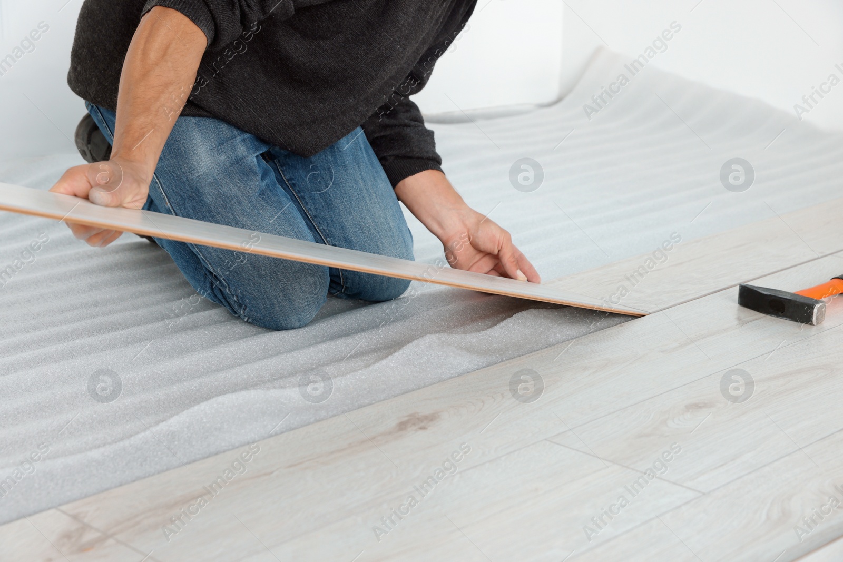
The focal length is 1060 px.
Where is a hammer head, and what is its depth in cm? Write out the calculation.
Position in the image: (782, 304)
Edge pixels: (737, 293), (824, 314)
Size in pixels = √((824 − 737)² + (314 − 293)²) = 89 px
Real size ≈ 11.7 cm
Depth = focal length × real size / size in pixels = 1060 × 11.7 / 89 = 139.3 cm
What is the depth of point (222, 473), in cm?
109.0
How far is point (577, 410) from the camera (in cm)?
119.1
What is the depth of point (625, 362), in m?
1.291
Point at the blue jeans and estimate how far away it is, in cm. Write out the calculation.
Position in the image: (281, 210)
Edge pixels: (88, 111), (412, 258)
Size in pixels = √((412 − 88)² + (258 − 111)²) = 356 px
Real size ≈ 49.0 cm
Depth = focal length × real size / size in pixels = 1060 × 49.0 / 356 = 145.9 cm
